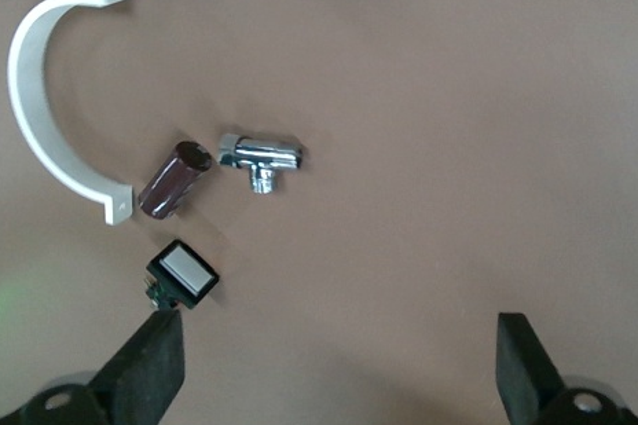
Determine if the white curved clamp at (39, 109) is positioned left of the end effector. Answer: Yes.
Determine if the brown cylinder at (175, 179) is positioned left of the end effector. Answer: Yes.
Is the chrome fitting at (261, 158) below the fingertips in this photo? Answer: No.
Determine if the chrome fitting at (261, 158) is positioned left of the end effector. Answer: Yes.
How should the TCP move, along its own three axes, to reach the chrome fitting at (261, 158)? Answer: Left by 6.8 centimetres, up by 3.1 centimetres, forward by 21.4 centimetres.
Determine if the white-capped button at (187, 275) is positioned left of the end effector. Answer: Yes.
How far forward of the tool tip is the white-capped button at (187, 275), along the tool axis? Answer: 25.1 centimetres.
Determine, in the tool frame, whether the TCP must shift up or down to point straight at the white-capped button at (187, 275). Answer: Down.
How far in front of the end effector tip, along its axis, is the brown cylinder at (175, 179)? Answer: 22.9 centimetres.
